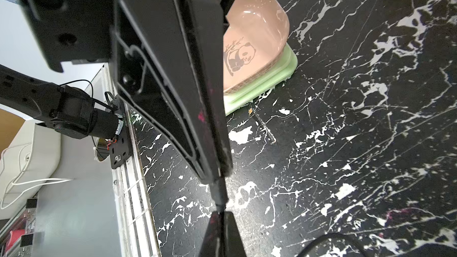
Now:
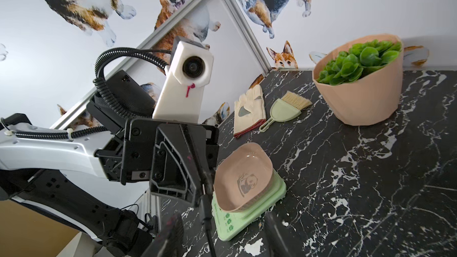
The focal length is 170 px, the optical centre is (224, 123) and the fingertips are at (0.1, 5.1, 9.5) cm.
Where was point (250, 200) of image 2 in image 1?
[244, 80]
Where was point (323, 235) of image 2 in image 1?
[336, 128]
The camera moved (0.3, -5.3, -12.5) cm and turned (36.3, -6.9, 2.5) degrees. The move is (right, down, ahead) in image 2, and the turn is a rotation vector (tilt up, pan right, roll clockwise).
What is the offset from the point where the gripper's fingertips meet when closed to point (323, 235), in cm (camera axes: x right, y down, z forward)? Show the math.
Same point in image 1: (336, 128)
Lens distortion: small
Without the rotation = (336, 128) rotated by (-36.3, 6.9, -2.5) degrees = (409, 256)
Shift in x = 409 - 323 = 86 px
Pixels from centre = 409 - 224 = 185 px
Depth = (focal length * move right - pixels from centre * move ahead) / shift = (170 * 0.3 - 185 * (-12.5)) / 86 = (51 - (-2312.5)) / 86 = 2363.5 / 86 = 27.5 cm
Right of the camera: about 16.2 cm
Down from the camera: about 17.0 cm
Offset = (right, down, depth) - fingertips = (16.2, 17.0, 27.5) - (0.1, 5.1, 9.5) = (16.1, 11.9, 18.0) cm
Between the fingers? no
